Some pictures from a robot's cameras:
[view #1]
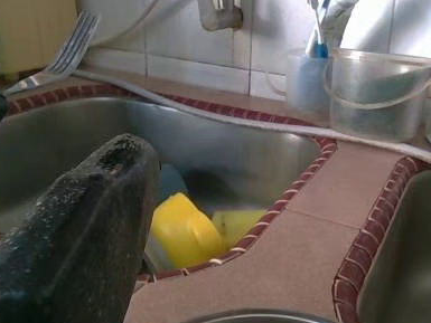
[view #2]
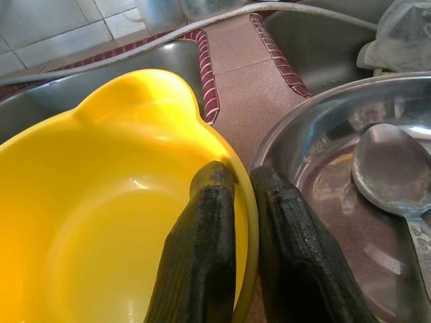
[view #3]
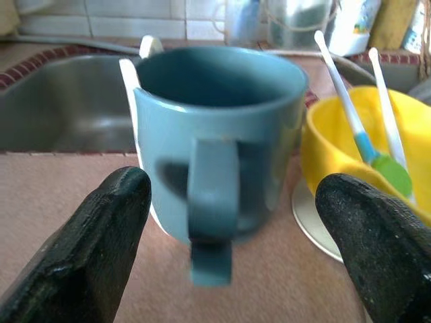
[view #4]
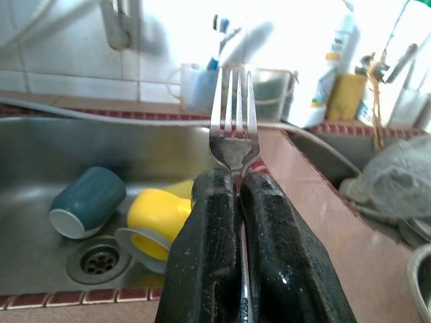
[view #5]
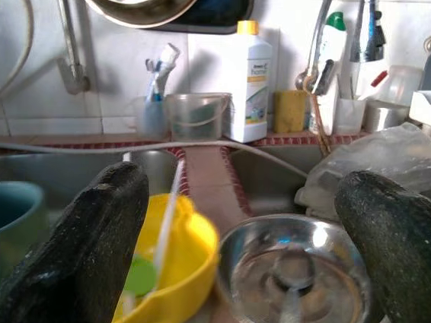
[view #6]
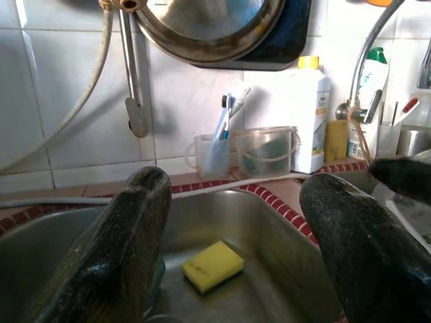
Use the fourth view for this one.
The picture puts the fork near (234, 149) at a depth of 12.6 cm.
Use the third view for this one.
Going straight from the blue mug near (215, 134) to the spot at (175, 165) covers 2.4 cm.
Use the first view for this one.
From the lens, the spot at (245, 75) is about 64.1 cm away.
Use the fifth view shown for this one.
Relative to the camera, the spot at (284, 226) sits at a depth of 29.9 cm.
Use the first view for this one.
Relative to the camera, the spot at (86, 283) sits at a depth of 6.8 cm.
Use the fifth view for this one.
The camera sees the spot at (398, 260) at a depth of 7.1 cm.
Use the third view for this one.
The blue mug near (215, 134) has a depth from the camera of 9.2 cm.
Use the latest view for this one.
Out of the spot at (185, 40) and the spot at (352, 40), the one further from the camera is the spot at (352, 40).
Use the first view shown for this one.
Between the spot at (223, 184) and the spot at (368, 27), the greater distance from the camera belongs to the spot at (223, 184).
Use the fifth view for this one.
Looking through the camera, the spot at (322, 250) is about 28.3 cm away.
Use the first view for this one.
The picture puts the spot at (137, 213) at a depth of 8.9 cm.
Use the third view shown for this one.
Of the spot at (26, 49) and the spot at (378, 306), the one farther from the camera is the spot at (26, 49).
